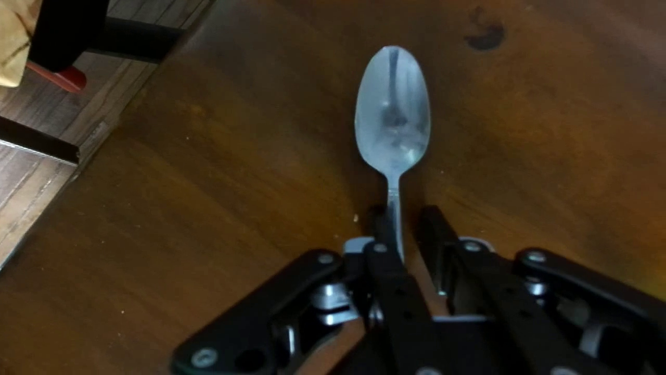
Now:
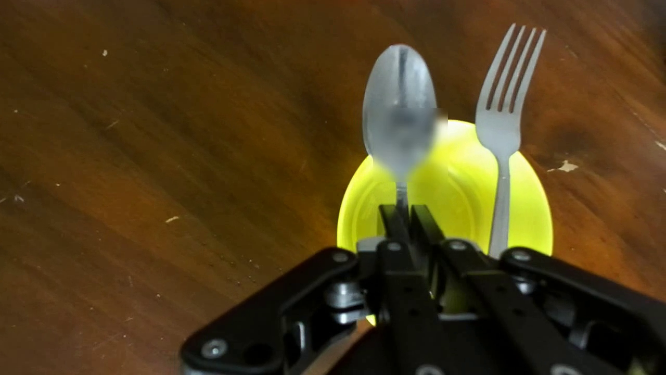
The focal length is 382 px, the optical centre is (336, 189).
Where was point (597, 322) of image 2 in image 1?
on the gripper
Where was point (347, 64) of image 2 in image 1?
[653, 197]
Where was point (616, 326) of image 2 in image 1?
on the gripper
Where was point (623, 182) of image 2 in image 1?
out of view
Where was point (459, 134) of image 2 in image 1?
out of view
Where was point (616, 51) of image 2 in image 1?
out of view
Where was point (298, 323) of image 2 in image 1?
on the gripper
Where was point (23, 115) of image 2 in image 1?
hidden
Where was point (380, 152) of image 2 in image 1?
moved
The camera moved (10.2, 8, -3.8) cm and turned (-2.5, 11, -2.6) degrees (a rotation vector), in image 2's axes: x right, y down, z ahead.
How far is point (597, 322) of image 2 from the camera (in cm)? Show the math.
Match in image 1: it moves with the camera, so can't triangulate
Depth by eye ≈ 10.1 cm
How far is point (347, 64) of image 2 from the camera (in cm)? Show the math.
Match in image 1: (653, 197)
Lens distortion: small
Corrected for the turn = (653, 197) rotated by (2.5, -11, 2.6) degrees = (545, 191)
Disparity in x = 545 - 347 = 198 px
Pixels from centre = 545 - 336 = 209 px
Depth = (focal length × move right - pixels from centre × move ahead) / disparity = (382 × 10.2 - 209 × (-3.8)) / 198 = (3896.4 - (-794.2)) / 198 = 4690.6 / 198 = 23.7 cm
